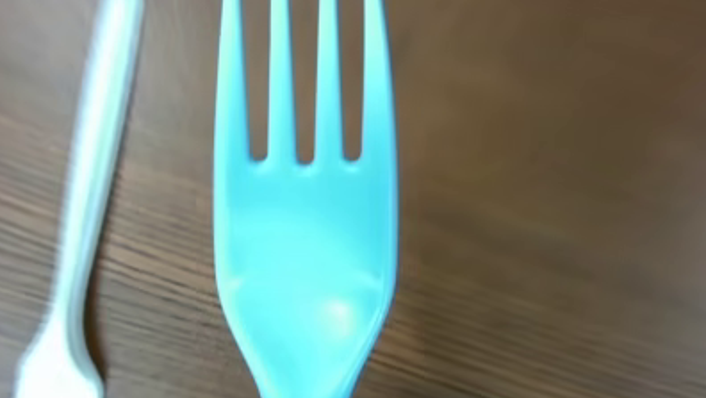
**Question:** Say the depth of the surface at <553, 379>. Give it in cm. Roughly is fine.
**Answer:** 19 cm

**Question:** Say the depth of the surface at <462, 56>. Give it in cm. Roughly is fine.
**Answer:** 18 cm

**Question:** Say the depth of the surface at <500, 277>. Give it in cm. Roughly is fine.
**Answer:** 19 cm

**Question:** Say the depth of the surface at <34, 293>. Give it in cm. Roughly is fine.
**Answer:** 18 cm

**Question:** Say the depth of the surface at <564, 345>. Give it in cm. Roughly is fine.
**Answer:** 19 cm

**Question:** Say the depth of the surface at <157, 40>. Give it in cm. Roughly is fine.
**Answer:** 17 cm

